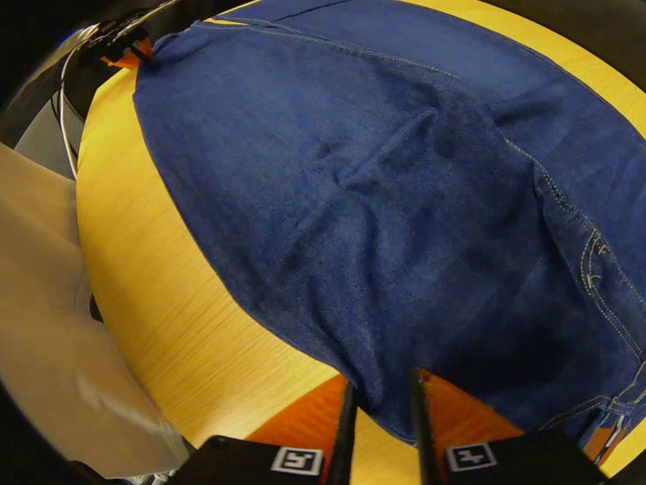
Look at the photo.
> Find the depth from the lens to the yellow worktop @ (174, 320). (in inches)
8.0 inches
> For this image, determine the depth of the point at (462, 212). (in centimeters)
16.0 centimeters
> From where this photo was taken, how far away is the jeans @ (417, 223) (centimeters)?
16.4 centimeters
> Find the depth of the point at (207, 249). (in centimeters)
18.7 centimeters
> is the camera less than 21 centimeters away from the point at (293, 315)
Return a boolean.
true
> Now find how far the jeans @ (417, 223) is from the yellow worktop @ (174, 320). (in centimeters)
20.8 centimeters
